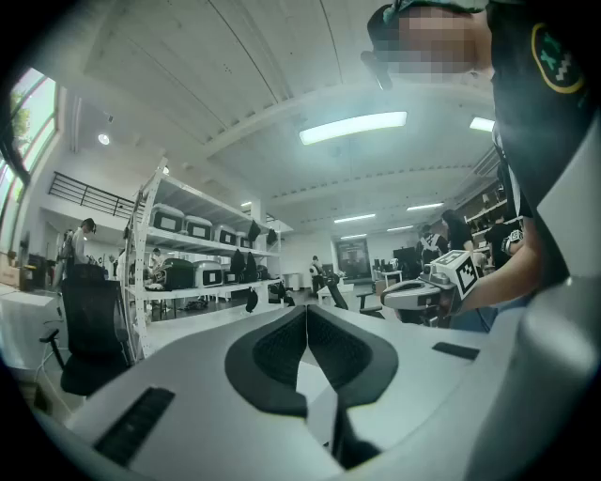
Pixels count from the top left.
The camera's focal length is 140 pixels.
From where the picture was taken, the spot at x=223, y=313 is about 1.64m away.
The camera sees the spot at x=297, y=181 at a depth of 2.79m.
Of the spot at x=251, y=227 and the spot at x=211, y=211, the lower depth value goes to the spot at x=211, y=211.
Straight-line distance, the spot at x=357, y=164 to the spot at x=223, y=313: 3.21m.
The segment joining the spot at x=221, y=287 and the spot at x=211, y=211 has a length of 0.86m.
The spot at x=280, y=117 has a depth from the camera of 1.25m.
